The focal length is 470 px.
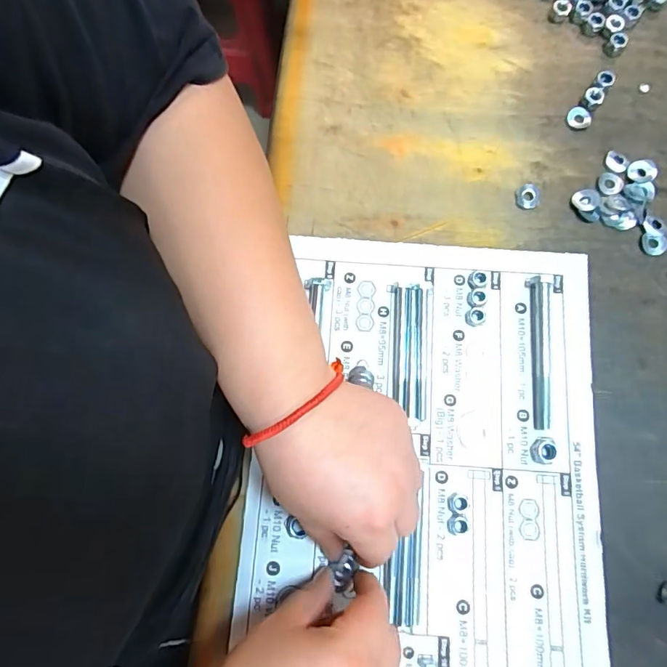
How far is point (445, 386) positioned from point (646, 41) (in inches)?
14.59

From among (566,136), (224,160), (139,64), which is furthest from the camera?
(566,136)

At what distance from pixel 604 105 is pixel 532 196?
0.374 feet

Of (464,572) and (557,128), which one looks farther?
(557,128)

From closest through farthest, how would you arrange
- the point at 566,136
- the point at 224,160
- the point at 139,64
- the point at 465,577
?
the point at 139,64 < the point at 224,160 < the point at 465,577 < the point at 566,136

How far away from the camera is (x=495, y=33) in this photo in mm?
418

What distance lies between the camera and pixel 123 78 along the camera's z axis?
0.212 metres

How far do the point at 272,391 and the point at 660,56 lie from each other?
1.511 feet

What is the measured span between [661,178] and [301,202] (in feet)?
0.973

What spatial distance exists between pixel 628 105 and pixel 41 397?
48.3 cm

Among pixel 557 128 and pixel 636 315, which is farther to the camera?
pixel 557 128

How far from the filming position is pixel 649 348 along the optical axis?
351 mm

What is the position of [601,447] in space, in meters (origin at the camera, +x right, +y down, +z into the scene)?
(0.190, 0.081, 0.331)

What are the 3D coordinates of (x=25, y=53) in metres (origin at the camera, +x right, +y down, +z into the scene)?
(-0.107, -0.097, 0.162)

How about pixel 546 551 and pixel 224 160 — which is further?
pixel 546 551

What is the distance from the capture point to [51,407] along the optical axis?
15.9cm

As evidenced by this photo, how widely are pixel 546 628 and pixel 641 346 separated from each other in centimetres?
21.0

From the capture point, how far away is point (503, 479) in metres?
0.324

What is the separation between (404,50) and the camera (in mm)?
416

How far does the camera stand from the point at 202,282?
242mm

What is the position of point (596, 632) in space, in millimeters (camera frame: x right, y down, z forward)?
(169, 192, 299)

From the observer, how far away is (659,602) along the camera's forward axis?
0.306m

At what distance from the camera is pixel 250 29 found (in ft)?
3.125
